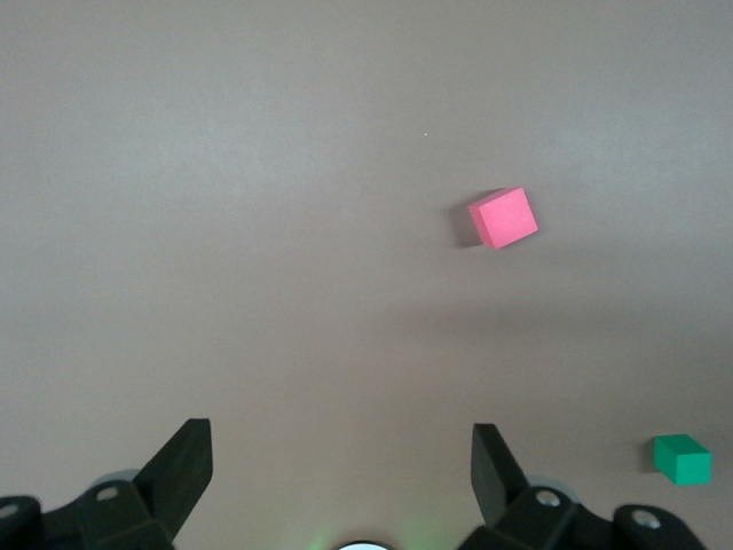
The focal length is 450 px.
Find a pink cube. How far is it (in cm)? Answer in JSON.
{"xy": [502, 217], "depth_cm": 55.5}
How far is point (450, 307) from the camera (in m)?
0.640
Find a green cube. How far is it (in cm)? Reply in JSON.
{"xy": [683, 458], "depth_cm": 64.0}
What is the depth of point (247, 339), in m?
0.649
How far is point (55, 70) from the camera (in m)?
0.577
